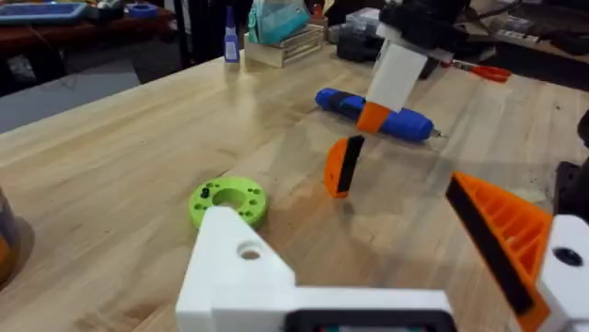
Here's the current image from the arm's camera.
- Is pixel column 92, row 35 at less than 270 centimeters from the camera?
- Yes.
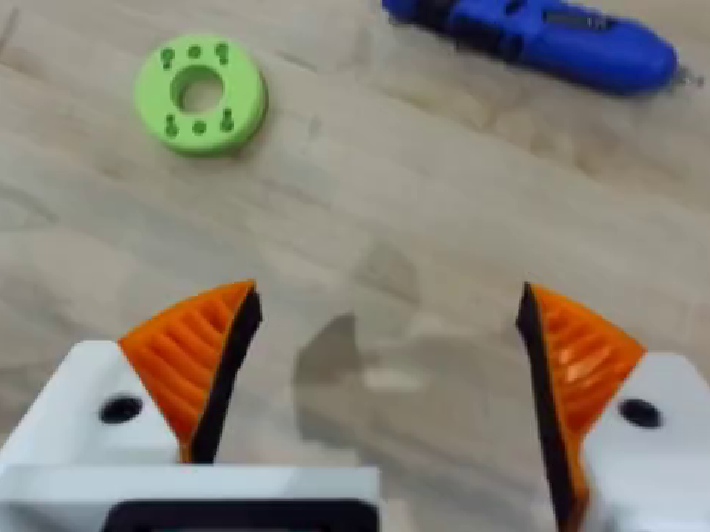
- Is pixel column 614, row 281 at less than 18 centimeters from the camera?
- No.
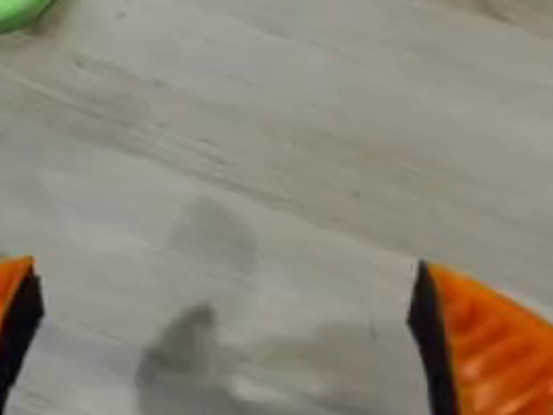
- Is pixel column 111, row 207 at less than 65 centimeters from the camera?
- Yes.
